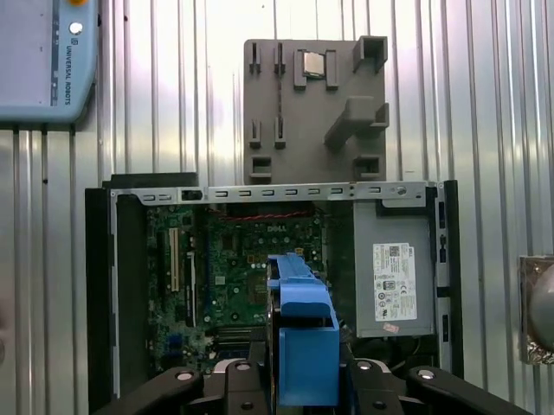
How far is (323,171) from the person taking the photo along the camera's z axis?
19.74 inches

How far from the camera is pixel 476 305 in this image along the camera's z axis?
511 millimetres

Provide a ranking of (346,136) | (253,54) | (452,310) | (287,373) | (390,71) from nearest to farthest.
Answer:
(287,373) → (452,310) → (346,136) → (253,54) → (390,71)

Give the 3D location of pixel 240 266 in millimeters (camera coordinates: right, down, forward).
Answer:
(-49, 78, 483)

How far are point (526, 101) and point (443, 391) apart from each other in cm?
58.5

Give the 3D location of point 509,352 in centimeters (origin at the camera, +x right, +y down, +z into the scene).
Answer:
(35.3, 21.2, 51.1)

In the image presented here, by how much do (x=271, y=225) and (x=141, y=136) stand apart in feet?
0.760

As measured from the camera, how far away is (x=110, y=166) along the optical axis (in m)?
0.500

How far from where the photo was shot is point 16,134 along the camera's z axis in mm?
498

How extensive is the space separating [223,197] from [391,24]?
40.4 centimetres

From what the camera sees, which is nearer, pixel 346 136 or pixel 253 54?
pixel 346 136

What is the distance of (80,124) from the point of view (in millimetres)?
500

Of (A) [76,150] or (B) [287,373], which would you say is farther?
(A) [76,150]

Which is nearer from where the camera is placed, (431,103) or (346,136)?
(346,136)

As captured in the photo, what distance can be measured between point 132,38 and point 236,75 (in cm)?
16.4

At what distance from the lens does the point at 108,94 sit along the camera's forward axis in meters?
0.503

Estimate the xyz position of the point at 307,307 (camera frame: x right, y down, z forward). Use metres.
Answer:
(0.012, 0.034, 0.121)

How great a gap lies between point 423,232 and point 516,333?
1.031ft

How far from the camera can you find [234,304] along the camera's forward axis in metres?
0.481

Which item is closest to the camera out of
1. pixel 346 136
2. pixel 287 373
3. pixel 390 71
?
pixel 287 373

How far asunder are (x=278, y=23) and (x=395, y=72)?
7.53 inches

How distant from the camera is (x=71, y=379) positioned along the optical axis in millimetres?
490

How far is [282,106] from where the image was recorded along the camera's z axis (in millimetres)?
501
